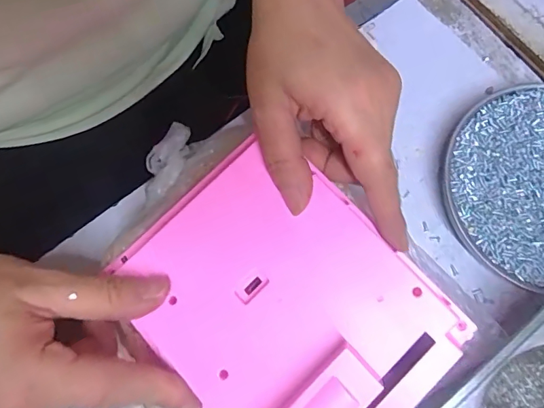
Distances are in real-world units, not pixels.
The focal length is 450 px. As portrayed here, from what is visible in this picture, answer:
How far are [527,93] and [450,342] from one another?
176 millimetres

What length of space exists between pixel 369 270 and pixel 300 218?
0.04 m

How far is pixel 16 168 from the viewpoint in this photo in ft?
1.35

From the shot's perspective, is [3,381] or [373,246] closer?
[3,381]

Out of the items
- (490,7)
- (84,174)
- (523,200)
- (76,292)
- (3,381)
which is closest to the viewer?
(3,381)

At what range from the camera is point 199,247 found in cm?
25.5

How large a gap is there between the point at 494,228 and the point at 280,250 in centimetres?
14.3

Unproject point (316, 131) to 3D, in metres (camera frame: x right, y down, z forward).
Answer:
(0.027, -0.044, 0.261)

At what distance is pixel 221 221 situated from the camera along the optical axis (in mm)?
254

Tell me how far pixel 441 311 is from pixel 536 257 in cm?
9.3

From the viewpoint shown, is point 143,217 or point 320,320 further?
point 143,217

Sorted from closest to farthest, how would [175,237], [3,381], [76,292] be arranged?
[3,381]
[76,292]
[175,237]

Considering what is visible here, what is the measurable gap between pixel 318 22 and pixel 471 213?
0.16m

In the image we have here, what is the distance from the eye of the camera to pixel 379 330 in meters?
0.23

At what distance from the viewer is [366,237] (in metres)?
0.23

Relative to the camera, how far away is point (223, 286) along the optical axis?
24.7 centimetres

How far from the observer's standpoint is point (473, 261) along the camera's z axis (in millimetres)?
295

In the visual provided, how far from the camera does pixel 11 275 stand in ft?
0.72

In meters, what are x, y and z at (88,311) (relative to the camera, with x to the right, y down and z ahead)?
(-0.085, 0.048, 0.226)

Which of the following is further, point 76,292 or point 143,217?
point 143,217

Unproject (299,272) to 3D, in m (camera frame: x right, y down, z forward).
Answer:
(0.015, 0.034, 0.240)

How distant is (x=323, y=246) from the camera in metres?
0.24

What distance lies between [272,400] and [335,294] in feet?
0.19
